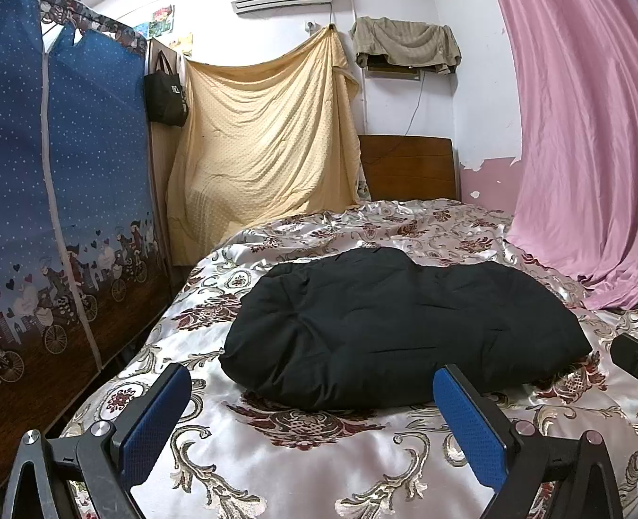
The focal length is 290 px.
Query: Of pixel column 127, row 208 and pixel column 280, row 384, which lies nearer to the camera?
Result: pixel column 280, row 384
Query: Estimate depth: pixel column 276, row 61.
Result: 169.3 cm
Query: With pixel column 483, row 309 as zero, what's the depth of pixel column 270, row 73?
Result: 139.3 cm
